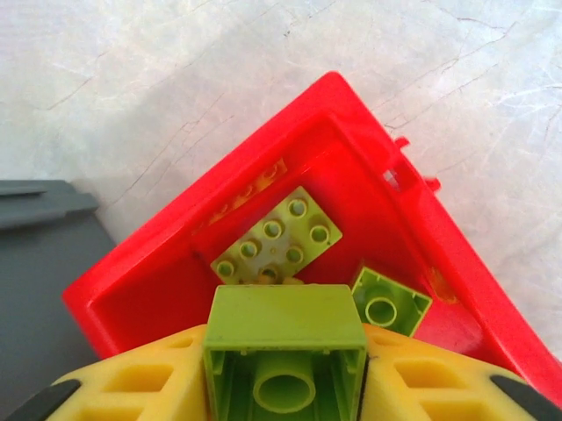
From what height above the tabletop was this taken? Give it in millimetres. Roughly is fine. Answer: 174 mm
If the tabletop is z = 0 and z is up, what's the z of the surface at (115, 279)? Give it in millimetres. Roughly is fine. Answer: 77 mm
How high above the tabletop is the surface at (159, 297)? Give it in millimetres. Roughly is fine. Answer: 49 mm
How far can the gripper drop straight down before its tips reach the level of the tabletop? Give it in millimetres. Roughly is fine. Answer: 88 mm
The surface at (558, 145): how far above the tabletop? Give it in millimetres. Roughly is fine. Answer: 0 mm
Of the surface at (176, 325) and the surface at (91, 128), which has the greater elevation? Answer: the surface at (176, 325)
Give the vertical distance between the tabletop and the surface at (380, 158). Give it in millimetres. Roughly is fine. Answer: 77 mm
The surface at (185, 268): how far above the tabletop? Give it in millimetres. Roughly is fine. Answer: 22 mm
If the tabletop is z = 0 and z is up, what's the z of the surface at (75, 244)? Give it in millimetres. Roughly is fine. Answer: 31 mm
